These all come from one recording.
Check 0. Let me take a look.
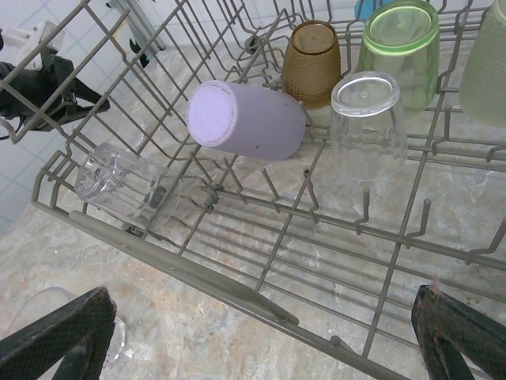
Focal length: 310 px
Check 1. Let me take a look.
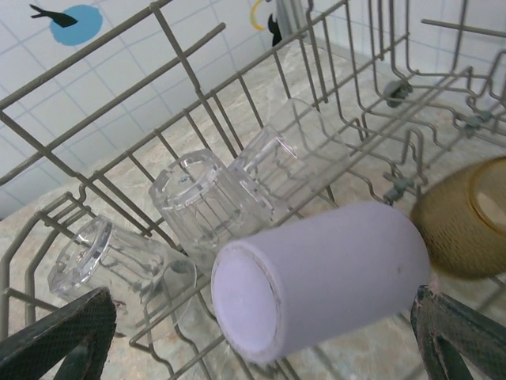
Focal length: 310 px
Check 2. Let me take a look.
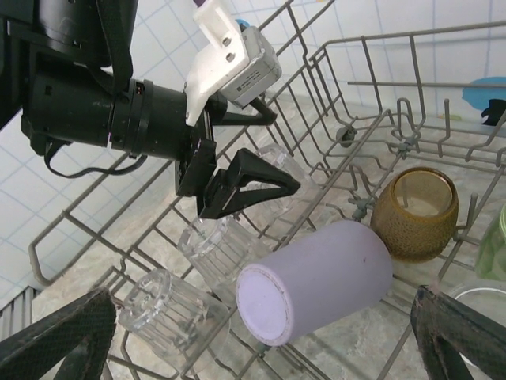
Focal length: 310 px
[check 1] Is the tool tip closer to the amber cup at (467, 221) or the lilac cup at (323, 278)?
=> lilac cup
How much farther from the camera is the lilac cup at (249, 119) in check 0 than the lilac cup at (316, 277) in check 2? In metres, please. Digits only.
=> 0.060
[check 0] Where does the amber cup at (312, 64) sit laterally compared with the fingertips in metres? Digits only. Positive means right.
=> +0.055
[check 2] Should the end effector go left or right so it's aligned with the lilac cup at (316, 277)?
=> right
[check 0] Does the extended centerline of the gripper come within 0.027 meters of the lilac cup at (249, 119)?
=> yep
